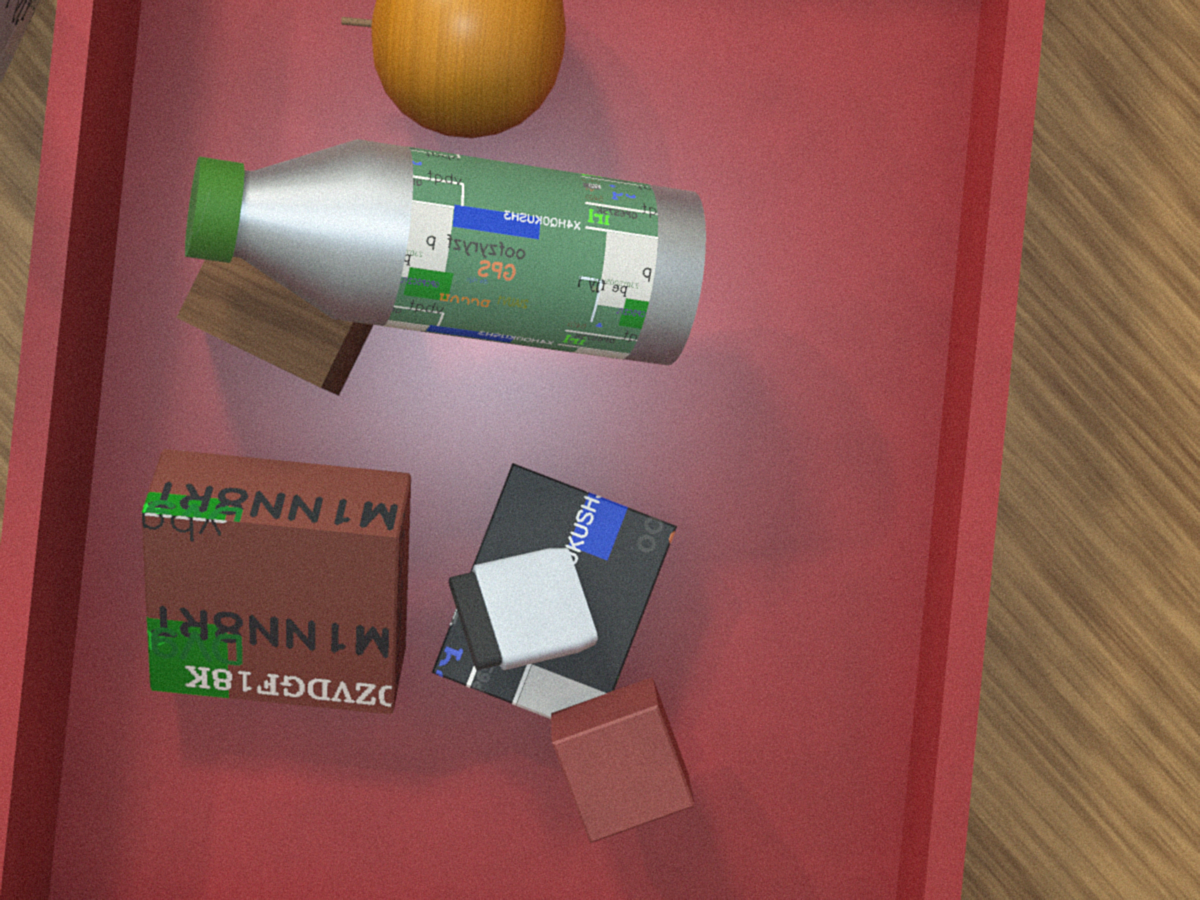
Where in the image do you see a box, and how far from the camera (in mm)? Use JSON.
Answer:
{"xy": [276, 580], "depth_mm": 805}

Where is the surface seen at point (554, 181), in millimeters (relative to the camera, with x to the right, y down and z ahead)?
(-14, -80, 780)

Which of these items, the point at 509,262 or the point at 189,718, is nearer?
the point at 509,262

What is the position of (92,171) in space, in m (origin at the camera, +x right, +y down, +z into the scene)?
(-0.159, -0.087, 0.818)

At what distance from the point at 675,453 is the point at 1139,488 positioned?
15.4 cm

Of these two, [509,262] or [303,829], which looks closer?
[509,262]

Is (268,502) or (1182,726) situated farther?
(1182,726)

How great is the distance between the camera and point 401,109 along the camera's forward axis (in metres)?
0.83

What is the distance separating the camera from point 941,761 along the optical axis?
0.79m

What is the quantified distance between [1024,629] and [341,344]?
24.5cm

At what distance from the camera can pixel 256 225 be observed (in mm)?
762

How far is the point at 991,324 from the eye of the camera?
790 millimetres

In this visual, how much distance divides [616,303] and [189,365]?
16.7cm

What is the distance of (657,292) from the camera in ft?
2.55

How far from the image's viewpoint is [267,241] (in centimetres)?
76.3

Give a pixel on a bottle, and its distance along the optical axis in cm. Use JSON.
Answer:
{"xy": [464, 246], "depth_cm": 76.3}

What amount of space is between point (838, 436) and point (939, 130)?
0.11 m

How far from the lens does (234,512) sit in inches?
31.29

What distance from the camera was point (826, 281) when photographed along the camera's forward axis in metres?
0.86
